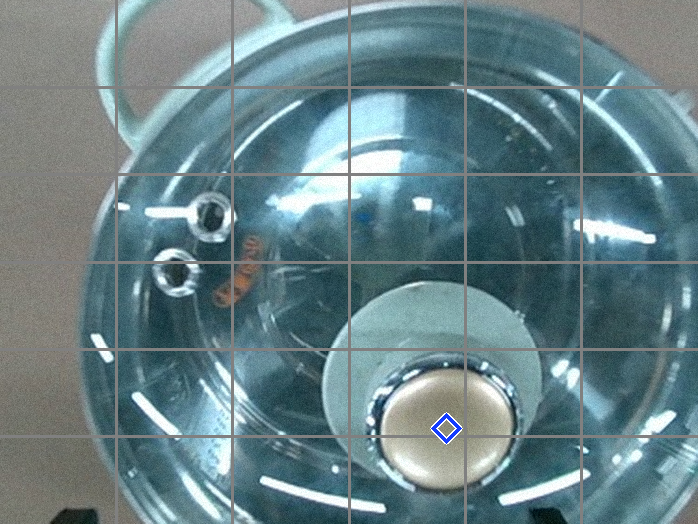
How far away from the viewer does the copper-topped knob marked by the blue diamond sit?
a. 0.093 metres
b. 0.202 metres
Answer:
b
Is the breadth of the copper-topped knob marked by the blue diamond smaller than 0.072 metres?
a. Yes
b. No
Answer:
a
